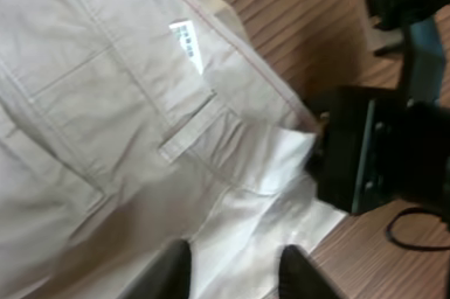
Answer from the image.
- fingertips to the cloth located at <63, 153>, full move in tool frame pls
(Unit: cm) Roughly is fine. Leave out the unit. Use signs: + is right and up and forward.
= (-11, -5, 14)
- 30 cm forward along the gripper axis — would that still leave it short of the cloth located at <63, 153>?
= No
